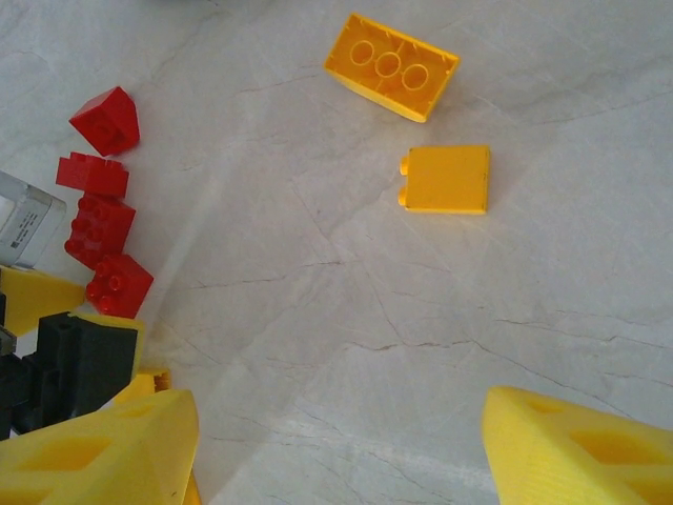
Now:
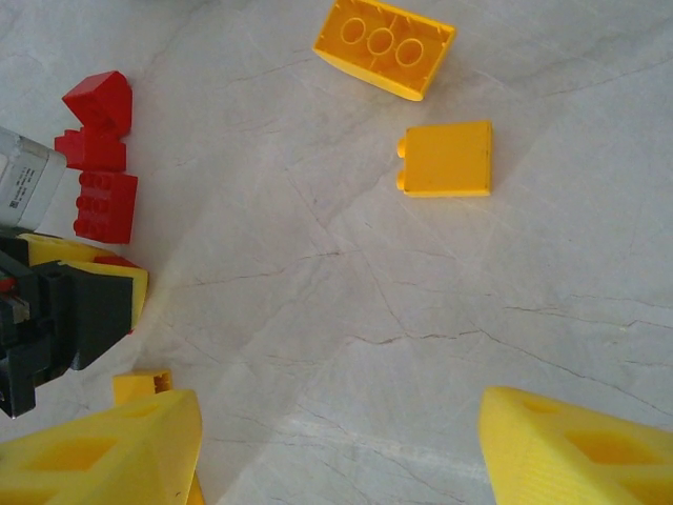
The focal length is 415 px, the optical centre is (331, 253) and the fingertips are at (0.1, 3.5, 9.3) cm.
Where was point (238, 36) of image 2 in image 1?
[247, 48]
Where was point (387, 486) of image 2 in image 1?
[379, 485]
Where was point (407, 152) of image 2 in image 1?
[409, 170]
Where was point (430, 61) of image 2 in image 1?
[434, 87]
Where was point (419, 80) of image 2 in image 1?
[423, 104]
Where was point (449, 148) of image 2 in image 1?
[449, 169]
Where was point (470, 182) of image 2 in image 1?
[468, 202]
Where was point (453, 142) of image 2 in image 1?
[453, 163]
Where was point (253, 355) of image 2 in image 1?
[253, 357]
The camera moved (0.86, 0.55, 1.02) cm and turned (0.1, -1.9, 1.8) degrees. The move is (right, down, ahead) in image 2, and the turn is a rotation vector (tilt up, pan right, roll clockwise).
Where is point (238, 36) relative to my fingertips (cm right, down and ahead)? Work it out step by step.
In image 1: (247, 48)
Lens distortion: small
Corrected for the turn = (247, 48) rotated by (-0.1, 1.9, -1.8) degrees = (255, 53)
Disparity in x = 255 - 238 = 17 px
Pixels from centre = 255 - 331 = -76 px
Depth = (focal length * move right - pixels from centre * move ahead) / disparity = (415 * 0.86 - (-76) * 1.02) / 17 = (356.9 - (-77.52)) / 17 = 434.42 / 17 = 25.6 cm
Right of the camera: about -5.8 cm
Down from the camera: about -13.6 cm
Offset = (right, down, depth) - fingertips = (-5.8, -13.6, 25.6) - (0.1, 3.5, 9.3) = (-5.9, -17.1, 16.3) cm
Between the fingers? no
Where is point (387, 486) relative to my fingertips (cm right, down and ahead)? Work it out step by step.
In image 1: (379, 485)
Lens distortion: small
Corrected for the turn = (379, 485) rotated by (-0.1, 1.9, -1.8) degrees = (400, 485)
Disparity in x = 400 - 387 = 13 px
Pixels from centre = 400 - 331 = 69 px
Depth = (focal length * move right - pixels from centre * move ahead) / disparity = (415 * 0.86 - 69 * 1.02) / 13 = (356.9 - 70.38) / 13 = 286.52 / 13 = 22.0 cm
Right of the camera = (x - centre x) * depth / focal length = (387 - 331) * 22.0 / 415 = 3.0 cm
Down from the camera = (y - centre y) * depth / focal length = (486 - 253) * 22.0 / 415 = 12.4 cm
Offset = (right, down, depth) - fingertips = (3.0, 12.4, 22.0) - (0.1, 3.5, 9.3) = (2.9, 8.9, 12.7) cm
Between the fingers? no
